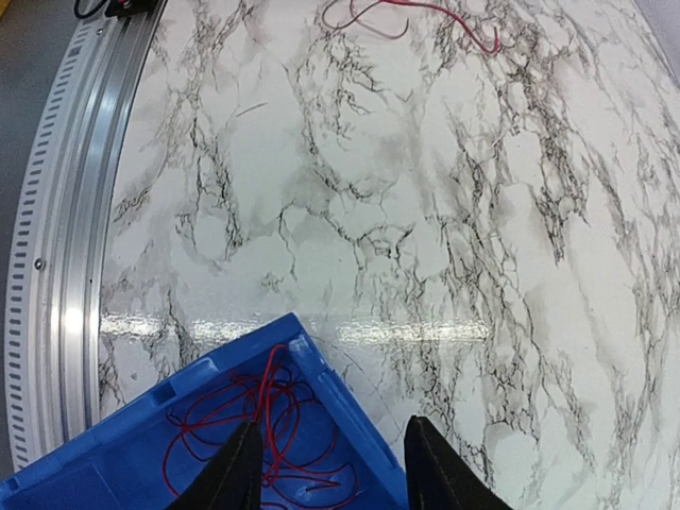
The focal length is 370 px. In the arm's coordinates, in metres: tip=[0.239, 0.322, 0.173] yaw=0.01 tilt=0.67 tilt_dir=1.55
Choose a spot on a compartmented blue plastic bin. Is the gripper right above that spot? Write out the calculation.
Compartmented blue plastic bin: pixel (107, 468)
Spot straight below the gripper: (328, 385)
Offset right in the picture ≈ -0.182 m
Offset up in the picture ≈ -0.091 m
Picture right, in the arm's axes = (cos(yaw), sin(yaw)) = (cos(0.01), sin(0.01)) = (1.000, 0.010)
Picture up, in the arm's axes = (-sin(yaw), cos(yaw)) = (-0.010, 1.000)
Move = offset right × picture right + offset up × picture up = -0.182 × (1.000, 0.010) + (-0.091) × (-0.010, 1.000) = (-0.181, -0.093) m
Target = tip + move = (0.239, 0.322) + (-0.181, -0.093) = (0.058, 0.229) m
Length of the move = √((-0.181)² + (-0.093)²) = 0.203 m
Lined up (within 0.02 m)? 0.203 ≥ 0.02, so no
